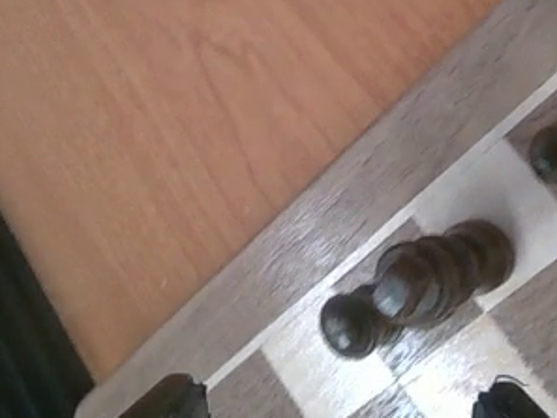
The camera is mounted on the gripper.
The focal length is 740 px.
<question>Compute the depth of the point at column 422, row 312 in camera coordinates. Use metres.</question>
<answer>Maybe 0.134 metres.</answer>
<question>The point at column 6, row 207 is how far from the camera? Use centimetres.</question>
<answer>Looks like 30.6 centimetres.</answer>
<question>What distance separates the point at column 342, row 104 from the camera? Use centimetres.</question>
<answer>It's roughly 22.1 centimetres from the lens.</answer>
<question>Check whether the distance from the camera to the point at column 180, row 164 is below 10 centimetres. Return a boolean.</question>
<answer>False</answer>
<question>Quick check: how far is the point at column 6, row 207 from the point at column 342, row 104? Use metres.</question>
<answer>Close to 0.157 metres.</answer>
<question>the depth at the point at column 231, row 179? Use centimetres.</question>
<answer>24.6 centimetres, roughly.</answer>
